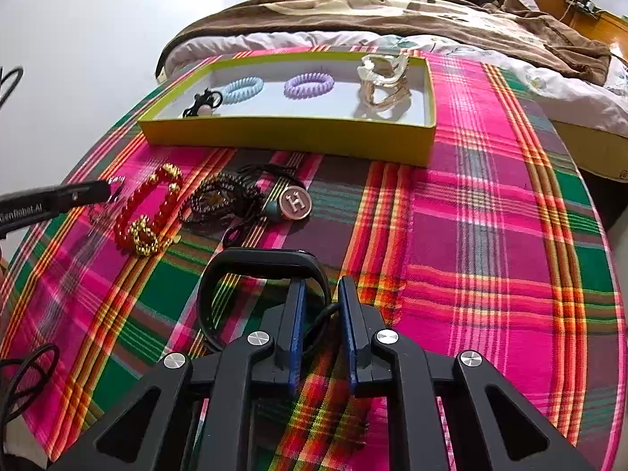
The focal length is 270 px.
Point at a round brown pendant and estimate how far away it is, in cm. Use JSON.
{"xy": [295, 201], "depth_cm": 15.9}
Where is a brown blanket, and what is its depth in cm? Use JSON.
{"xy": [512, 22], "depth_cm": 92.4}
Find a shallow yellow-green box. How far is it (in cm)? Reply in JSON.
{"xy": [334, 123], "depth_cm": 17.4}
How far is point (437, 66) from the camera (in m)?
0.31
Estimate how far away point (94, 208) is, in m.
0.20
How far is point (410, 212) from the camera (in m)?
0.16
